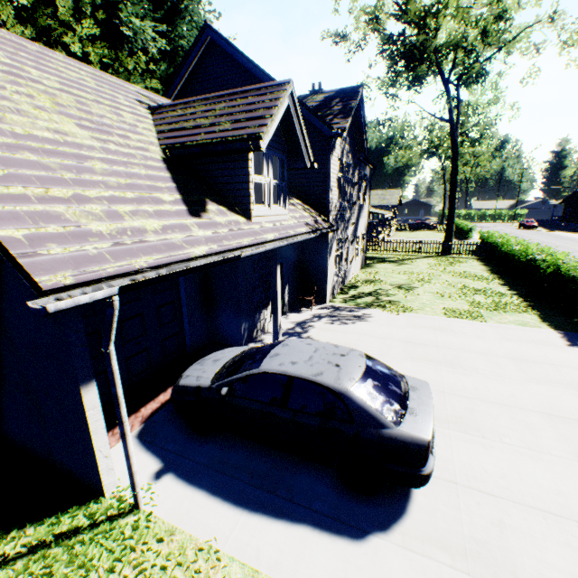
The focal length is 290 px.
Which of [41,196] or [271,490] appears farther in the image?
[271,490]

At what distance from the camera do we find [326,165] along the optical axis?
11492mm

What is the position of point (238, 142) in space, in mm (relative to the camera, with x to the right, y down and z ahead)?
(-1033, -3025, 5957)

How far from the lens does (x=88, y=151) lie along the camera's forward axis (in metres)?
4.82

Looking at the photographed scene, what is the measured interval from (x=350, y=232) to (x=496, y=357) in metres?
9.79

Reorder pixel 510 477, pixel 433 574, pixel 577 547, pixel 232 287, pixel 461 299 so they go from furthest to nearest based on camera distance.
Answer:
pixel 461 299 > pixel 232 287 > pixel 510 477 > pixel 577 547 > pixel 433 574

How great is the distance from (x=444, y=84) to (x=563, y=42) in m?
6.52

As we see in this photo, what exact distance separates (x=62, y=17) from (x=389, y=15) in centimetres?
2297

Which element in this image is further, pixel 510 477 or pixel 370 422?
pixel 510 477

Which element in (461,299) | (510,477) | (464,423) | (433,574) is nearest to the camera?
(433,574)

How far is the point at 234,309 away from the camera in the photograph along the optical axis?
8.80 meters

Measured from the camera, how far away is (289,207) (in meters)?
9.76

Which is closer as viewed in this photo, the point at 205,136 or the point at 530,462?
the point at 530,462

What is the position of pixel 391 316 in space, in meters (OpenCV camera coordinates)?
(4.04, 1.09, 11.39)

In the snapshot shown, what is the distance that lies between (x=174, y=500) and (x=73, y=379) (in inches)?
90.4

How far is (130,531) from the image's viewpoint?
3891mm

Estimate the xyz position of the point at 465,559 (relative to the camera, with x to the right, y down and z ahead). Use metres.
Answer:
(2.15, 3.30, 3.53)

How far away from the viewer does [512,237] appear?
2106 cm

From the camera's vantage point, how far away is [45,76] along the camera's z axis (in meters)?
5.85

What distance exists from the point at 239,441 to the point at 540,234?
55.2m

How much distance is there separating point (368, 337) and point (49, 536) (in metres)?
8.35

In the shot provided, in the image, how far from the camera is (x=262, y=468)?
15.7 feet

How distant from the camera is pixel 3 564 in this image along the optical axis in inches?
137
